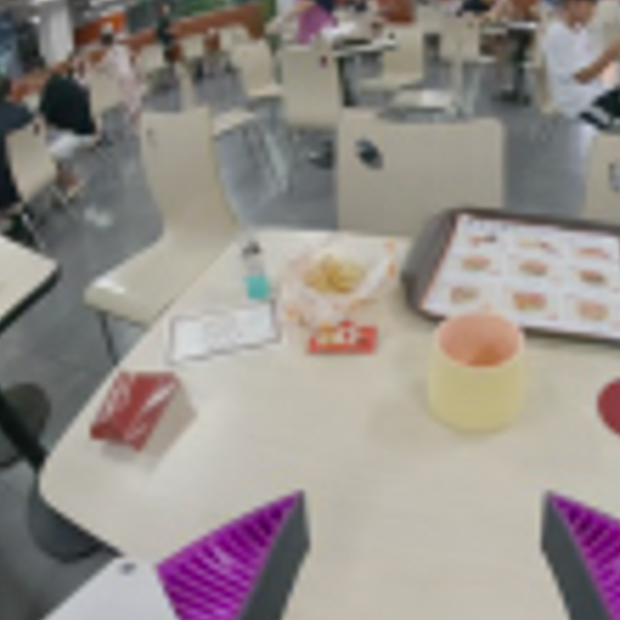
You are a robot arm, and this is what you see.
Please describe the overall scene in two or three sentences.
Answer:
The scene is an indoor dining area with pale chairs, a grey floor and several people seated in the background. On the nearest table are a yellow cup with a pinkish interior, a dark tray with a printed liner, food in a paper wrapper, a red carton, a red packet, a white card and a small bottle with a teal base. Two gripper fingers with purple ridged surfaces are visible at the bottom.
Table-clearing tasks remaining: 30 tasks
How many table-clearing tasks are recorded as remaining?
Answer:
30 tasks
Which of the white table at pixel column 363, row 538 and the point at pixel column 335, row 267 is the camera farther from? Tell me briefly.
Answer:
the point at pixel column 335, row 267
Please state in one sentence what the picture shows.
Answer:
The picture shows a gripper above a pale table in a dining area, with a yellow cup, a tray, a red carton and several other small items on the table.
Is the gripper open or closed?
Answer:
The gripper is open.
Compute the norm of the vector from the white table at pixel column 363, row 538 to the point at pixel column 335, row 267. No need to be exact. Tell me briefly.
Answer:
About 37 cm.
